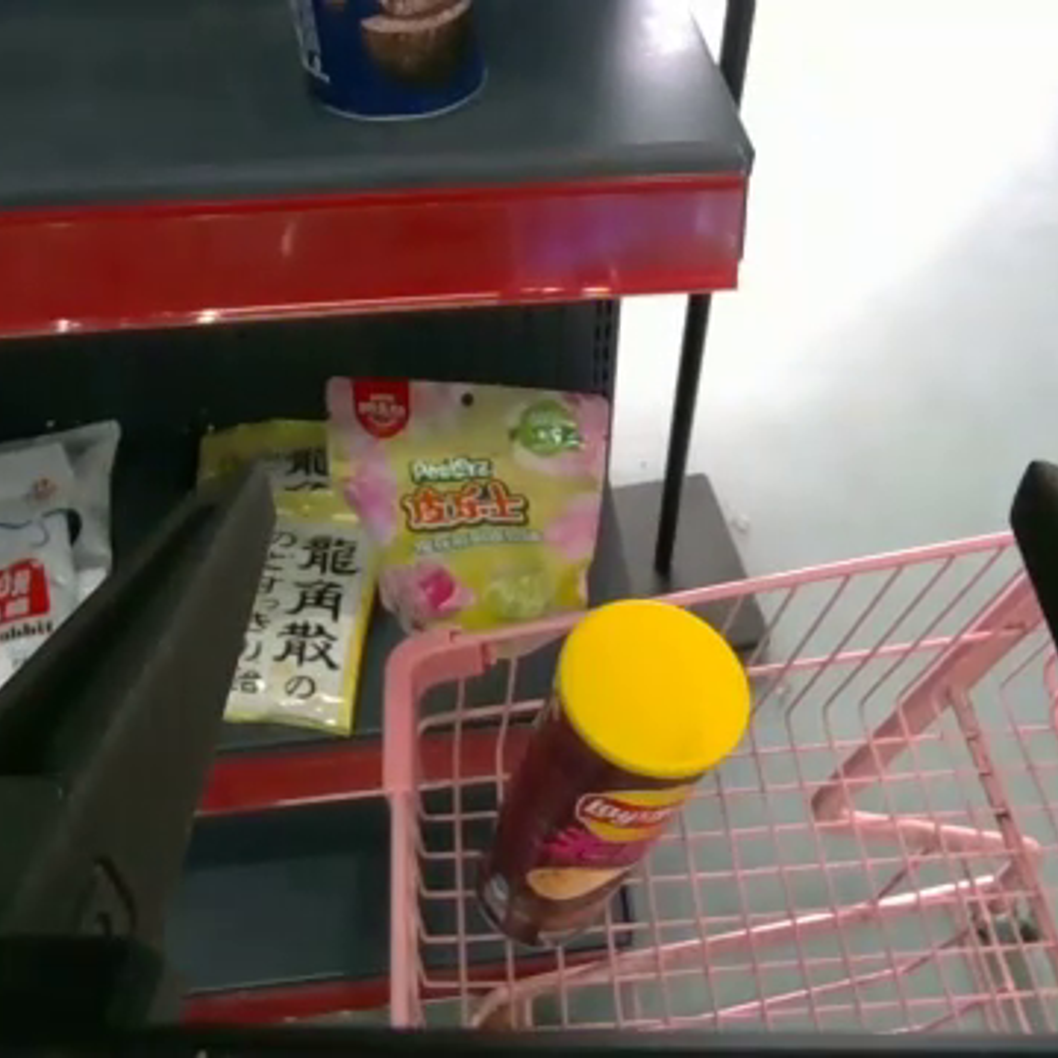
If the image is given a quarter turn counterclockwise, would the cart end up above or below the yellow lid? -> above
Suppose the wrist-camera picture is spun 180 degrees. Of the cart or the yellow lid, which ends up closer to the image's top? -> the cart
Told to pick the object farther right in the photo, which should the robot choose: the cart or the yellow lid? -> the cart
Subtracting the camera distance of the yellow lid from that of the cart, is the result positive or negative? -> positive
